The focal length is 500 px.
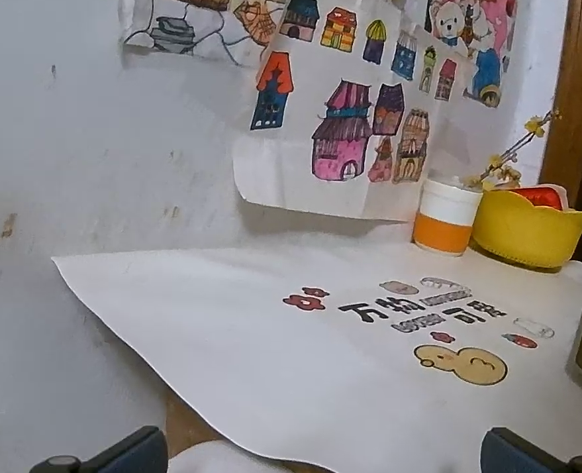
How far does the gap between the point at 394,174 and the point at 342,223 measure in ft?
0.313

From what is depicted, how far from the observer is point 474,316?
0.403 metres

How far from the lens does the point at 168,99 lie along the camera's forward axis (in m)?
0.396

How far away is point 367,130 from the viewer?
542 mm

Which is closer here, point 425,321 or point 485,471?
point 485,471

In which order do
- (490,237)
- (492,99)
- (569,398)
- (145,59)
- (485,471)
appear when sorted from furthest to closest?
(492,99) → (490,237) → (145,59) → (569,398) → (485,471)

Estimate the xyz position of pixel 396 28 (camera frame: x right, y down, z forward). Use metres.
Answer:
(0.117, -0.246, 0.530)

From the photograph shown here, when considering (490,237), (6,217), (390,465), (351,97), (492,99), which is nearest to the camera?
(390,465)

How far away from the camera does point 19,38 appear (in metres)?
0.300

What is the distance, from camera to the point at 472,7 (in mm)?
638

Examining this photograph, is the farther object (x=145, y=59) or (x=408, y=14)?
(x=408, y=14)

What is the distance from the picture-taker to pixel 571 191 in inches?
29.42

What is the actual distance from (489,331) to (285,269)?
0.602 feet

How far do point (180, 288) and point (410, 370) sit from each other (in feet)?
0.561

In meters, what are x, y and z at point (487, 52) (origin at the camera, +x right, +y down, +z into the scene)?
(0.299, -0.299, 0.692)

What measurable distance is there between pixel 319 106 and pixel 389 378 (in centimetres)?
31.7

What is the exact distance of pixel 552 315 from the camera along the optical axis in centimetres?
45.0

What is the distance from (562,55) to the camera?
0.741 meters

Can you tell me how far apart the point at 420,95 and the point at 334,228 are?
0.701 ft

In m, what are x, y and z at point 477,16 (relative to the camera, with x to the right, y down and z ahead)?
(0.269, -0.342, 0.651)

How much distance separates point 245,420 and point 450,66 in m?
0.594

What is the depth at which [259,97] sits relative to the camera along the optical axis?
45.5cm

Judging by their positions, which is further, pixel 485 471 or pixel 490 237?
pixel 490 237
